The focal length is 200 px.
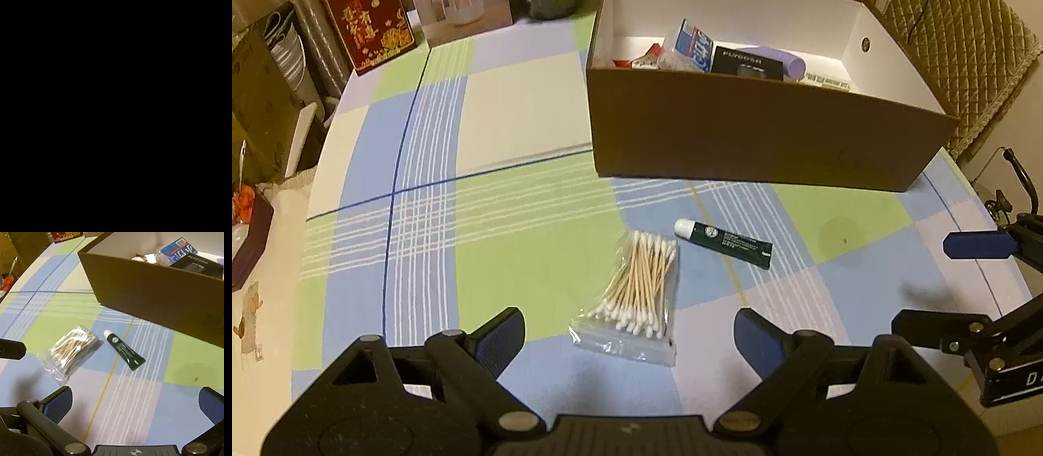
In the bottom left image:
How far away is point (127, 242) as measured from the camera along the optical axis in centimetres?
39.4

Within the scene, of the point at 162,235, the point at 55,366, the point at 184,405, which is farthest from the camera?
the point at 162,235

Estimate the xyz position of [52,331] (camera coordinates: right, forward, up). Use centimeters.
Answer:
(-11.8, 39.2, 2.3)

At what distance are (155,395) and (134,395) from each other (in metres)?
0.027

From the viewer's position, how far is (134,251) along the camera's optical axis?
16.66 inches

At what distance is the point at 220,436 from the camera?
0.060 m

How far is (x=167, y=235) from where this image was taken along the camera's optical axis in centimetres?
43.8

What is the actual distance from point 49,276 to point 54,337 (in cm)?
23.9

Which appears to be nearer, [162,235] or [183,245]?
[183,245]

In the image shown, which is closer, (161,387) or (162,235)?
(161,387)

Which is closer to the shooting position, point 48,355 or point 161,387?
point 161,387

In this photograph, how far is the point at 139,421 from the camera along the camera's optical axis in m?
0.242

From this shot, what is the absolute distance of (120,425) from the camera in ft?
0.806

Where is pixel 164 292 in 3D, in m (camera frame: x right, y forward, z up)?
(0.068, 0.259, 0.067)

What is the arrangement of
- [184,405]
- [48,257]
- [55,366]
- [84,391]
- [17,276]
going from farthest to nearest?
[17,276], [48,257], [55,366], [84,391], [184,405]

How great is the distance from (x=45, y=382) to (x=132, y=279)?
0.209 meters

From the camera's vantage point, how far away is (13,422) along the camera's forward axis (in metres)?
0.083

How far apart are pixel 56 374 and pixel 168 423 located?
188 millimetres

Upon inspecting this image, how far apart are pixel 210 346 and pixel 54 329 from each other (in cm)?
28.3

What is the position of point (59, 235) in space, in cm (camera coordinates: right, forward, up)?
(-19.3, 64.0, 37.5)

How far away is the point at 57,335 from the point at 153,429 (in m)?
0.244

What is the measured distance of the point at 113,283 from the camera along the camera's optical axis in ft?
1.041

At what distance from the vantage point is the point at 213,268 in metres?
0.308
